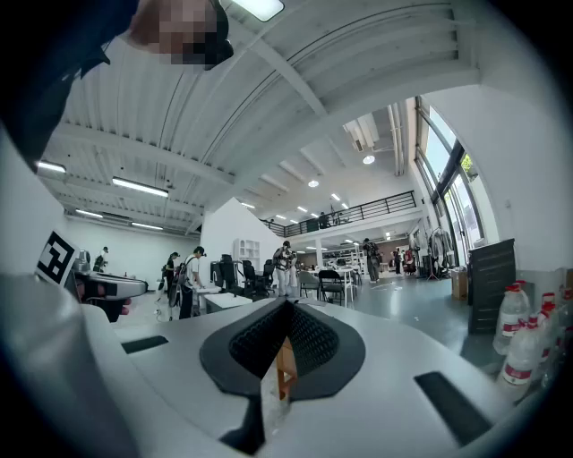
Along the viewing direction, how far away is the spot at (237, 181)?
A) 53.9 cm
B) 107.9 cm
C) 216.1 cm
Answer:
C) 216.1 cm
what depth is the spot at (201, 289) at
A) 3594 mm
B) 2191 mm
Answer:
B) 2191 mm
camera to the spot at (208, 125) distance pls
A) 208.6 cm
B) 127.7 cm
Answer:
B) 127.7 cm
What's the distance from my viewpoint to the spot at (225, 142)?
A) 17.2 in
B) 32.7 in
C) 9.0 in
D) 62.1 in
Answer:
D) 62.1 in
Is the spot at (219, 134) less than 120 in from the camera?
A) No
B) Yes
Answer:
B) Yes
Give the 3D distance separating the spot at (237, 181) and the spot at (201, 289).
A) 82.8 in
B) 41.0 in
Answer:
A) 82.8 in
